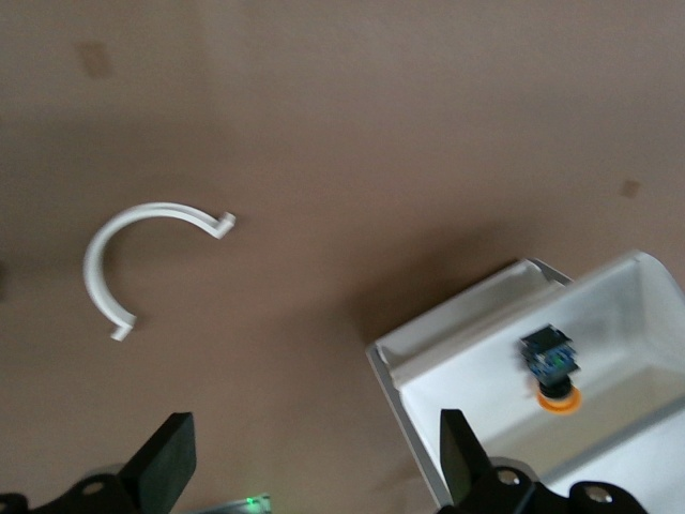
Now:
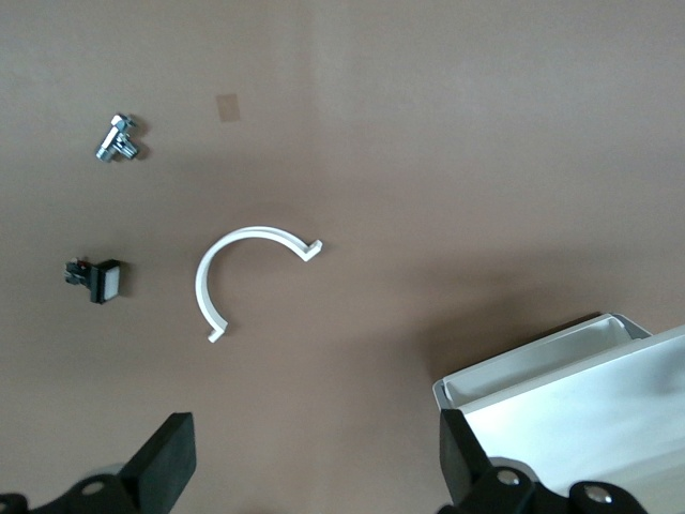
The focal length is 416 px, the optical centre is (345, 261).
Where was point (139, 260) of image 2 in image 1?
[8, 256]
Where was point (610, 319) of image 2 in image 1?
[527, 264]
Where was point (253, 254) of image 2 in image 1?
[153, 235]
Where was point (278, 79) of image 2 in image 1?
[156, 24]
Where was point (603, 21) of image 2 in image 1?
out of view
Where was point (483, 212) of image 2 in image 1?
[402, 168]
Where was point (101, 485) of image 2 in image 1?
on the gripper
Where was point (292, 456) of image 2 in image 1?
[229, 444]
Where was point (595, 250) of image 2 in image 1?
[511, 198]
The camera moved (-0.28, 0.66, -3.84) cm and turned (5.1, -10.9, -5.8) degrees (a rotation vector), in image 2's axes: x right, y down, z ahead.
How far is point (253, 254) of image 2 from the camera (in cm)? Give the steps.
Match in image 1: (153, 235)
Lens distortion: small
Corrected for the turn = (153, 235) rotated by (-5.1, 10.9, 5.8) degrees = (244, 258)
Parallax in x = 244 - 253 = -9 px, too small to triangulate
Depth ≈ 53.6 cm
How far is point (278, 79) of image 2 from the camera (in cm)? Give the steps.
Match in image 1: (156, 24)
Lens distortion: small
Corrected for the turn = (156, 24) rotated by (-5.1, 10.9, 5.8) degrees = (271, 71)
Parallax in y = 71 - 79 = -8 px, too small to triangulate
Depth ≈ 46.9 cm
